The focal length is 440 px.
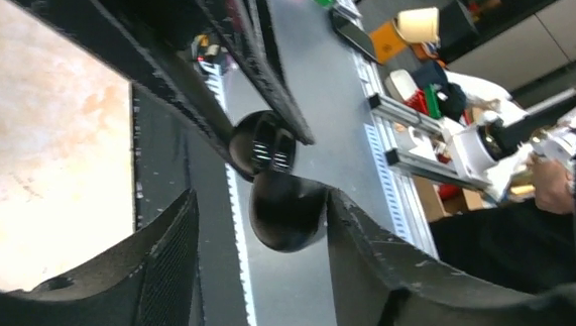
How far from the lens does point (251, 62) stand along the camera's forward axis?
0.520 ft

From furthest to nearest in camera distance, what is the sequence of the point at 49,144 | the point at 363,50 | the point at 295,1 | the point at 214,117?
the point at 363,50 > the point at 295,1 > the point at 49,144 > the point at 214,117

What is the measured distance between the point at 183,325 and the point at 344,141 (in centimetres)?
66.4

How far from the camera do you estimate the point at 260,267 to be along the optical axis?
49.5cm

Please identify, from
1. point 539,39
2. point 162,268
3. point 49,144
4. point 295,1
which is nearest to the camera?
point 162,268

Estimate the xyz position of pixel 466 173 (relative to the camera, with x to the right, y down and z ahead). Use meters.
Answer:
(0.411, 0.022, 1.030)

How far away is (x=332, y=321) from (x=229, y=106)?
0.984 ft

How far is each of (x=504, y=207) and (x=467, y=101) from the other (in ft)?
7.862

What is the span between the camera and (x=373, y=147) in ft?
2.686

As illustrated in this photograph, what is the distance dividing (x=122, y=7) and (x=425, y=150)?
0.885 m

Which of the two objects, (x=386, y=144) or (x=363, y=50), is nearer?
(x=386, y=144)

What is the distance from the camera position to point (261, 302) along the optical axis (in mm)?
476

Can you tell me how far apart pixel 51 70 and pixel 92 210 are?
145 mm

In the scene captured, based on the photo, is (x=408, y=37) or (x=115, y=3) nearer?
(x=115, y=3)

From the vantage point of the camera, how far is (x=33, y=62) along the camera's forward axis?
1.303ft

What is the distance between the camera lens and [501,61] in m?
4.458

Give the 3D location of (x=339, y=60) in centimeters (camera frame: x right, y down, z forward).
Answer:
(10.2, -20.7, 87.4)

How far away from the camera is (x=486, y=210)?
101.9 cm

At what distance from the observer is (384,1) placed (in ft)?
13.546

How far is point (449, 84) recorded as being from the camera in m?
3.206

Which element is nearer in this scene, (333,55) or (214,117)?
(214,117)

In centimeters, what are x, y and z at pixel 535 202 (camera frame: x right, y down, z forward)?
(51.7, 8.2, 94.3)

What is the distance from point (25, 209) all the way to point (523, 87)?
199.83 inches
